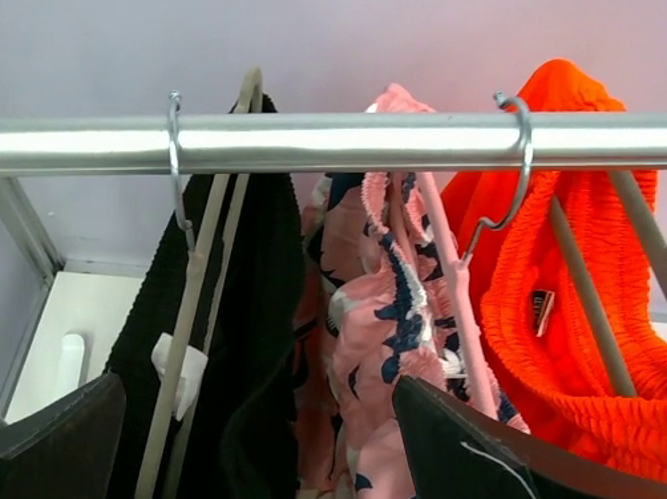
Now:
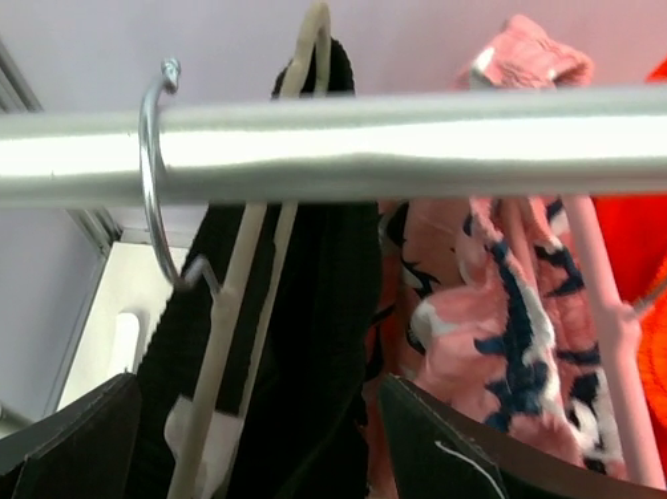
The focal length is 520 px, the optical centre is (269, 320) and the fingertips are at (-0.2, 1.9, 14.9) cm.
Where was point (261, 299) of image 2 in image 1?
[216, 277]
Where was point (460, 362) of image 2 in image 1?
[365, 329]
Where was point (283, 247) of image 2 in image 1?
[230, 243]
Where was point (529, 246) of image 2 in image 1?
[411, 245]
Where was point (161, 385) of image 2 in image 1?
[146, 332]
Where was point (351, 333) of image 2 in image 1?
[282, 315]
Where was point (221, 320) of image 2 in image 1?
[194, 275]
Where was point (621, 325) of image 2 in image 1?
[457, 272]
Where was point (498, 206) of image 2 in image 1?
[388, 216]
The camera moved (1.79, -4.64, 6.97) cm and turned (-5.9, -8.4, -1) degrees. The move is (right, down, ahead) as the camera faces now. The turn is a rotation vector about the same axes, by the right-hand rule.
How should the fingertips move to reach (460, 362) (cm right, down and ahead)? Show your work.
Match in image 1: (365, 329)
Lens distortion: small
Without the rotation = (365, 329) rotated by (5.9, 8.4, 1) degrees = (447, 277)
Parallax in y = 277 - 362 = -85 px
Pixels from centre = 277 - 320 = -43 px
Depth = (focal length * move down - pixels from centre * move ahead) / parallax = (520 * (-4.64) - (-43) * 6.97) / (-85) = (-2412.8 - (-299.71)) / (-85) = -2113.09 / (-85) = 24.9 cm
Right of the camera = (x - centre x) * depth / focal length = (460 - 269) * 24.9 / 520 = 9.1 cm
Down from the camera = (y - centre y) * depth / focal length = (362 - 320) * 24.9 / 520 = 2.0 cm
From the fingertips = (right, down, depth) - fingertips = (9.1, 2.0, 24.9) - (-0.2, 1.9, 14.9) = (9.3, 0.1, 10.0) cm
Between the fingers? no
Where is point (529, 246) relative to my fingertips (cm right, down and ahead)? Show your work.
Match in image 1: (411, 245)
Lens distortion: small
Without the rotation = (411, 245) rotated by (5.9, 8.4, 1) degrees = (503, 187)
Parallax in y = 187 - 246 = -59 px
Pixels from centre = 187 - 320 = -133 px
Depth = (focal length * move down - pixels from centre * move ahead) / parallax = (520 * (-4.64) - (-133) * 6.97) / (-59) = (-2412.8 - (-927.01)) / (-59) = -1485.79 / (-59) = 25.2 cm
Right of the camera ≈ 12.8 cm
Down from the camera ≈ -3.6 cm
From the fingertips = (right, down, depth) - fingertips = (12.8, -3.6, 25.2) - (-0.2, 1.9, 14.9) = (13.0, -5.5, 10.3) cm
Between the fingers? no
